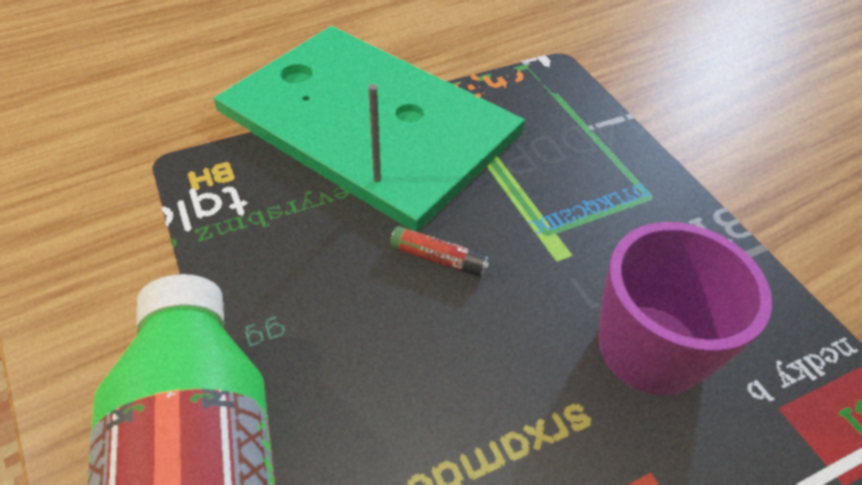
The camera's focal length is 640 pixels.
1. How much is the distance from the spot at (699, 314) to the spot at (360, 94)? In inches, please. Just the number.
8.2
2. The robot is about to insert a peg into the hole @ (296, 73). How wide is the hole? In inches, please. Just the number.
0.7
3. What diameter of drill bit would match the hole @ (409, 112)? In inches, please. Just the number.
0.6
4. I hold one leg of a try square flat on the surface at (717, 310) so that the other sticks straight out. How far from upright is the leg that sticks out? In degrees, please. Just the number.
81
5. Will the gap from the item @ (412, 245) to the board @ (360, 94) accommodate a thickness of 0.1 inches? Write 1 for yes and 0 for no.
1
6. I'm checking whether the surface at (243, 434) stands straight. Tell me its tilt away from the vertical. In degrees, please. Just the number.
37
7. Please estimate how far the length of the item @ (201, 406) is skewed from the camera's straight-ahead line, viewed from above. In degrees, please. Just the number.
17
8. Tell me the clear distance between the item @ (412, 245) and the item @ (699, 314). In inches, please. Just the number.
2.0
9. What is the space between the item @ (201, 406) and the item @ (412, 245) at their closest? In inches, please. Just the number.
3.1
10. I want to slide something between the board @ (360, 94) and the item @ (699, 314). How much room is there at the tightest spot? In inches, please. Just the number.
3.6
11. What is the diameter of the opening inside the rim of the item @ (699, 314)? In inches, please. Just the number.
1.9
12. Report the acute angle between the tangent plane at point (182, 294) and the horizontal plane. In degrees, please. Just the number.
17
